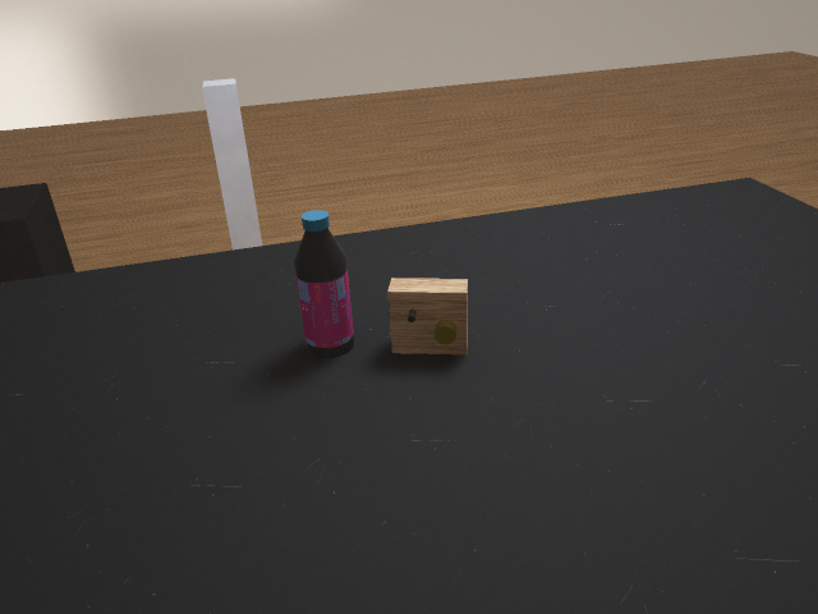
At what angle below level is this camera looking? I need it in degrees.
~30 deg.
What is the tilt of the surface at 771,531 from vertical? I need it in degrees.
~90 deg.
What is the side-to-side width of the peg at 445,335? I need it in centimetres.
~2.5 cm.
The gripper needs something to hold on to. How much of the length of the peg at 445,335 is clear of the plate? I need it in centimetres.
~1.6 cm.
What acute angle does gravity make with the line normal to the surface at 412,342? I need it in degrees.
~90 deg.
